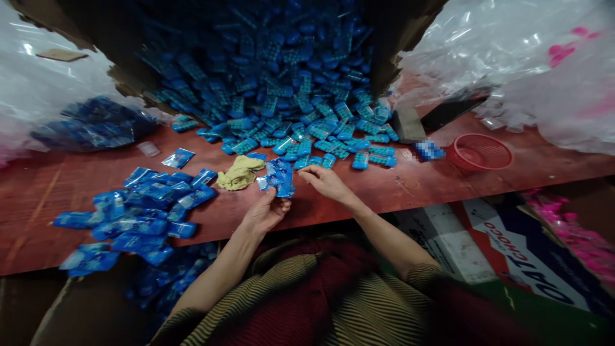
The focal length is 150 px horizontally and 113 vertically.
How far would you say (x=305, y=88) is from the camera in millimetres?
414

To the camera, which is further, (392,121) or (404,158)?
(392,121)

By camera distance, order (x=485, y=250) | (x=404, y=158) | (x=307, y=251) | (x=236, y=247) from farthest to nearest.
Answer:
(x=485, y=250) > (x=404, y=158) > (x=307, y=251) > (x=236, y=247)

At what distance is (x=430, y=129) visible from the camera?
454mm

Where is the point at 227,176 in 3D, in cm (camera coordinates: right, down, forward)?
(-19.0, 1.1, 38.0)

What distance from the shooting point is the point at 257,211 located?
0.895 ft

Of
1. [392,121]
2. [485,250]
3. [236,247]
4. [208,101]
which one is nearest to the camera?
[236,247]

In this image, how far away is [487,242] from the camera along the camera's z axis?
0.668m

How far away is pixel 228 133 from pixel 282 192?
0.314 metres

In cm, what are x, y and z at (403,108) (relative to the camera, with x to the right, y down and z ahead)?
(29.8, -25.4, 44.9)

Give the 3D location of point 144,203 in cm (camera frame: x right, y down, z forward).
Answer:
(-34.1, 8.6, 32.6)

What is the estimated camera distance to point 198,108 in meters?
0.402

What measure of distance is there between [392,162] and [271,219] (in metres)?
0.355

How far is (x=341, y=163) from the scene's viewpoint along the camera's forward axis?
0.411 metres

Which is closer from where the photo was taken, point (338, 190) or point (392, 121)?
point (338, 190)

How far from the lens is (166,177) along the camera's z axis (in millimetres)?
364

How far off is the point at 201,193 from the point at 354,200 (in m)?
0.341

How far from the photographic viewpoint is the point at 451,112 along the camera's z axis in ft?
1.362

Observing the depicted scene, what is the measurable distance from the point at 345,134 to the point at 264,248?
45.5 centimetres

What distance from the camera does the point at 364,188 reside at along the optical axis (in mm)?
380

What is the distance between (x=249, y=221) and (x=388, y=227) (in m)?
0.243

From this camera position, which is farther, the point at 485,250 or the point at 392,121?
the point at 485,250

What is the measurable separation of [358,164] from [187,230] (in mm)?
448
